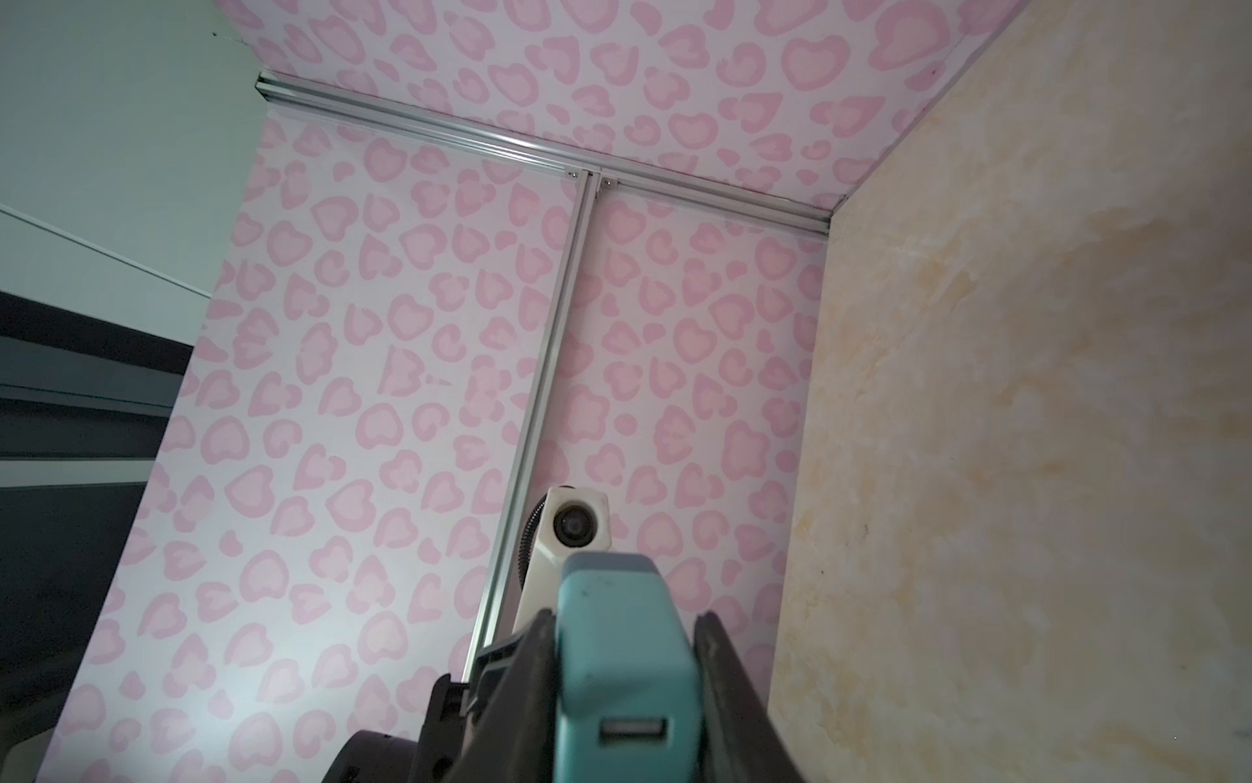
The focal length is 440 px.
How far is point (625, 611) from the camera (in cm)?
8.8
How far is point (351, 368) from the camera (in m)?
0.69
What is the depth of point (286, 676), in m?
0.62
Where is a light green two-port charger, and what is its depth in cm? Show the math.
Pixel: (628, 705)
Edges: (560, 667), (698, 669)
Size in the image = sqrt((698 - 560)^2 + (669 - 667)^2) = 138 px
Real size: about 2.4 cm
Depth = focal length * real size / size in the image = 440 * 2.4 / 138 = 7.7 cm
